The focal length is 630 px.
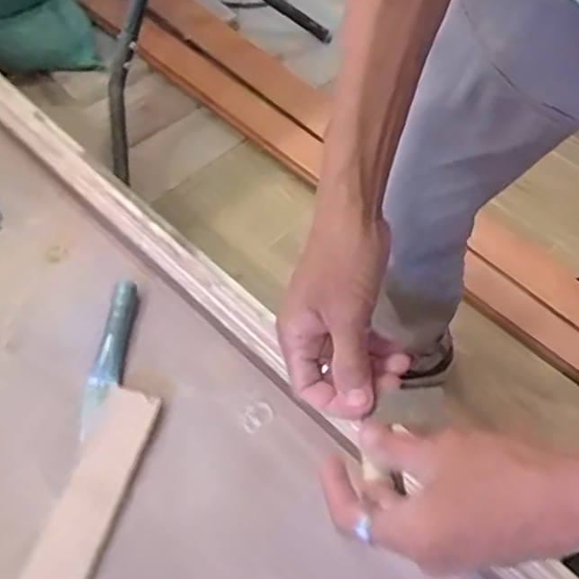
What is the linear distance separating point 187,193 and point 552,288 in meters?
0.791

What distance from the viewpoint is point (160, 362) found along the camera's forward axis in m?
0.717

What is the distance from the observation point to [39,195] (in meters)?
0.861

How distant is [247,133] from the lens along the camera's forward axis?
1424 millimetres

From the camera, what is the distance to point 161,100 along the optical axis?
1.464 metres

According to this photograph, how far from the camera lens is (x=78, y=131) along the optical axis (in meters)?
1.476

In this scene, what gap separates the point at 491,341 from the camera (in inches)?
43.41

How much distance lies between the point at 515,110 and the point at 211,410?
426 mm

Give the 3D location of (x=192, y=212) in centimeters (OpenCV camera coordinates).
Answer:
(-20.5, -16.2, 133.0)

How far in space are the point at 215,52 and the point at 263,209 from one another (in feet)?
1.861

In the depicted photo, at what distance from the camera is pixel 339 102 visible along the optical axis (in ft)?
1.237

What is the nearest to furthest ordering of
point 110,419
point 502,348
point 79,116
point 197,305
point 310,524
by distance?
point 310,524, point 110,419, point 197,305, point 502,348, point 79,116

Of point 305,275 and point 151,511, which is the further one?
point 151,511

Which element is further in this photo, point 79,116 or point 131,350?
point 79,116

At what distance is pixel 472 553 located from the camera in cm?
28.8

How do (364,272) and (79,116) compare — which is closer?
(364,272)

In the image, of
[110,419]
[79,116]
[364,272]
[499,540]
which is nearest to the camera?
[499,540]

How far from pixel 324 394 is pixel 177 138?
1.166 metres

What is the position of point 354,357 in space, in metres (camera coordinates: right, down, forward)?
(0.039, 0.041, 0.374)

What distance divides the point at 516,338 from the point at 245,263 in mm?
538

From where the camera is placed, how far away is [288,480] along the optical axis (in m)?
0.612

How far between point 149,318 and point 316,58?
1.064 metres

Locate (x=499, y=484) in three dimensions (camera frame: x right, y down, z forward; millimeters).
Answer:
(99, 92, 290)
